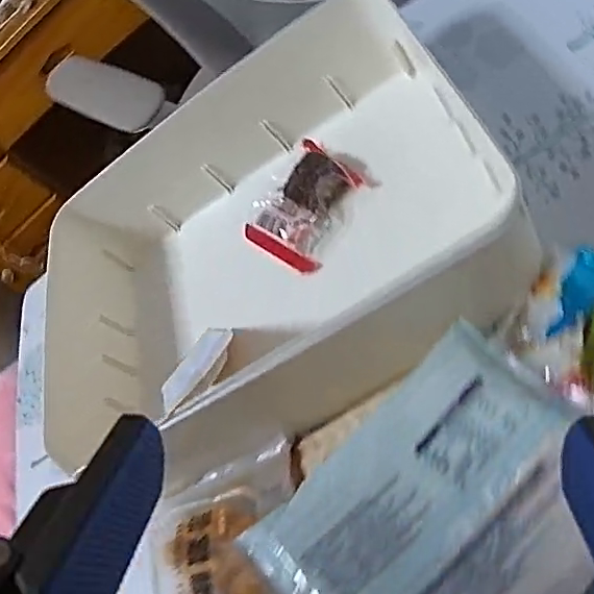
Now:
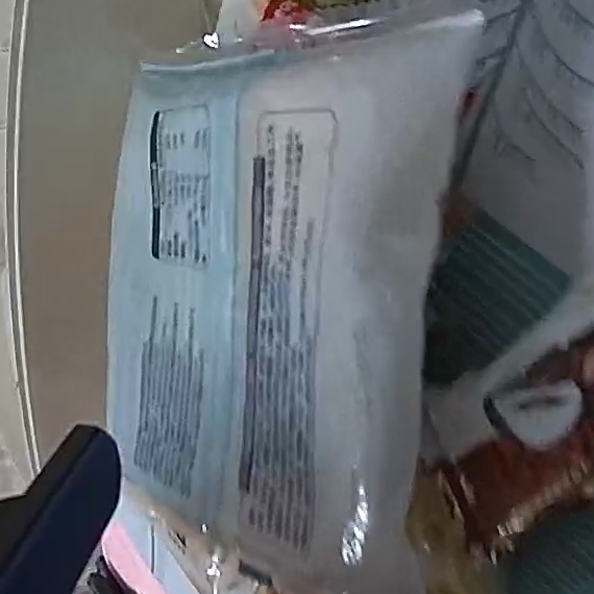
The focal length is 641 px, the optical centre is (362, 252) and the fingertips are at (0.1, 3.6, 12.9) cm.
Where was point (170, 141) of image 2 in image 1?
[483, 403]
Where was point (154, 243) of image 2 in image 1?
[421, 445]
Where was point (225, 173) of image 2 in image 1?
[514, 457]
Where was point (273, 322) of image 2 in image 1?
[493, 549]
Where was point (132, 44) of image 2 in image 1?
[463, 302]
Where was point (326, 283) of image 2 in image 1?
[550, 554]
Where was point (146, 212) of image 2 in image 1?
[425, 422]
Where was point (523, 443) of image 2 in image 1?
out of view
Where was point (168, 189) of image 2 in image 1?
[459, 425]
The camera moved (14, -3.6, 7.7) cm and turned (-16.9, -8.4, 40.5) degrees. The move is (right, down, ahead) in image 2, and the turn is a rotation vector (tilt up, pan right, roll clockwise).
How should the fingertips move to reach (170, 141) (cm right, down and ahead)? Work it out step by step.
In image 1: (483, 403)
Lens distortion: small
Without the rotation = (483, 403) rotated by (16.9, 8.4, -40.5) degrees = (583, 76)
Shift in x = 583 - 170 = 413 px
Pixels from centre = 583 - 362 = 221 px
Depth = (focal length * move right - pixels from centre * move ahead) / shift = (641 * 14 - 221 * 7.7) / 413 = (8974 - 1701.7) / 413 = 7272.3 / 413 = 17.6 cm
Right of the camera ~ -5.5 cm
Down from the camera ~ -3.2 cm
From the fingertips = (right, down, depth) - fingertips = (-5.5, -3.2, 17.6) - (0.1, 3.6, 12.9) = (-5.6, -6.8, 4.7) cm
Between the fingers? no
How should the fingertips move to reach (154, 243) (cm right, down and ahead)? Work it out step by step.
In image 1: (421, 445)
Lens distortion: small
Without the rotation = (421, 445) rotated by (16.9, 8.4, -40.5) degrees = (556, 152)
Shift in x = 556 - 154 = 402 px
Pixels from centre = 556 - 362 = 194 px
Depth = (focal length * move right - pixels from centre * move ahead) / shift = (641 * 14 - 194 * 7.7) / 402 = (8974 - 1493.8) / 402 = 7480.2 / 402 = 18.6 cm
Right of the camera ~ -6.3 cm
Down from the camera ~ -0.3 cm
From the fingertips = (right, down, depth) - fingertips = (-6.3, -0.3, 18.6) - (0.1, 3.6, 12.9) = (-6.4, -3.9, 5.7) cm
Between the fingers? no
